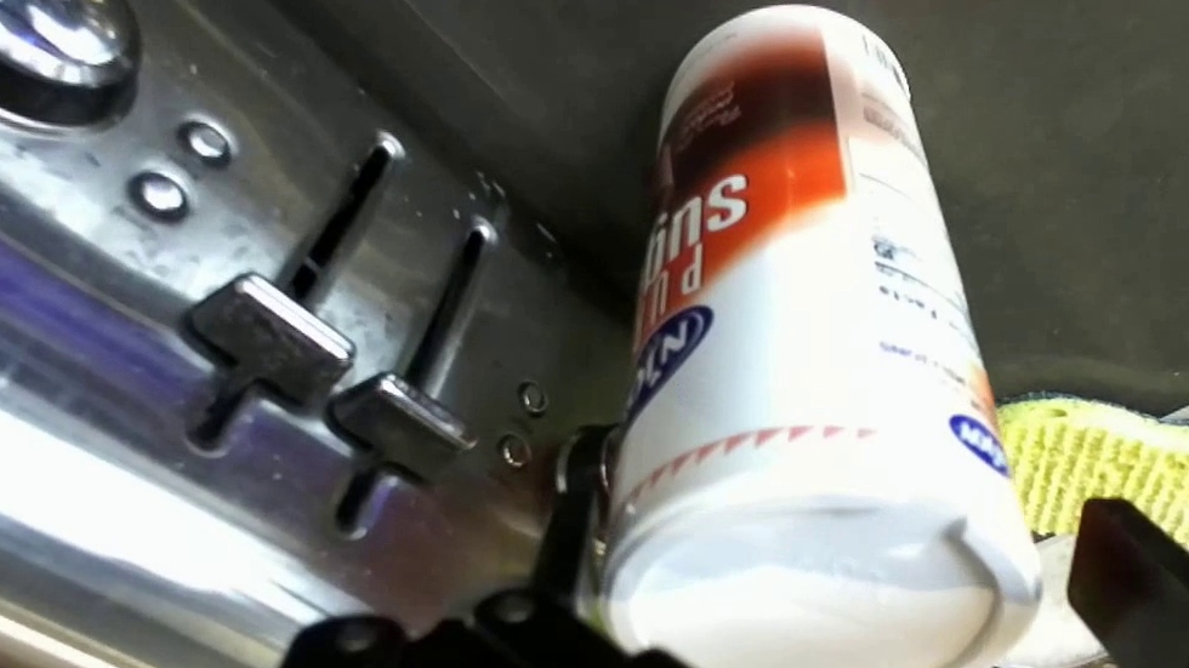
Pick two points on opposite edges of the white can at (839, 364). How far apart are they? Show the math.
Real size: about 6.9 cm
Edges: (636, 346), (985, 378)
Size in the image = sqrt((985 - 636)^2 + (378 - 346)^2) = 350 px
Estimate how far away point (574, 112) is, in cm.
28.5
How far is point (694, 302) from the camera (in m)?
0.179
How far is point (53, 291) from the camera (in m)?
0.166
